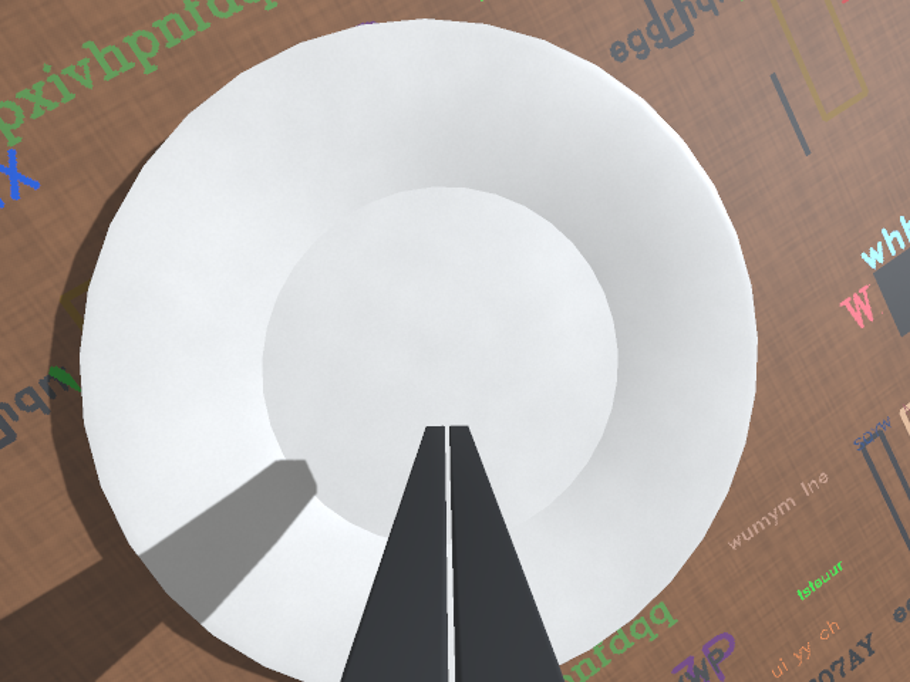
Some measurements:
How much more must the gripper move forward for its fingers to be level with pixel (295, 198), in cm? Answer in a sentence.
The along-axis distance from the fingertips to pixel (295, 198) works out to 4.6 centimeters.
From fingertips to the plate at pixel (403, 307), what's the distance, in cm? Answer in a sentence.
The plate is located 5.1 centimeters from the end effector's fingertips.
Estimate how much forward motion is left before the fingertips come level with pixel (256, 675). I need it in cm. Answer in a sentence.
In the gripper's forward direction, the gap from the tips to pixel (256, 675) measures 0.9 centimeters.
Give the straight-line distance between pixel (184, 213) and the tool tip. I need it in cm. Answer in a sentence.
The distance separating pixel (184, 213) from the fingertips is 9.1 centimeters.
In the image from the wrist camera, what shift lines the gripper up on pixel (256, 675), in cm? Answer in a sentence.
Pointing the fingers straight at pixel (256, 675) calls for a shift of 6.0 centimeters left and 8.9 centimeters down.
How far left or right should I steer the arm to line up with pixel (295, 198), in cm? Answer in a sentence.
The off-center distance of pixel (295, 198) from the gripper centerline is 4.2 centimeters left.
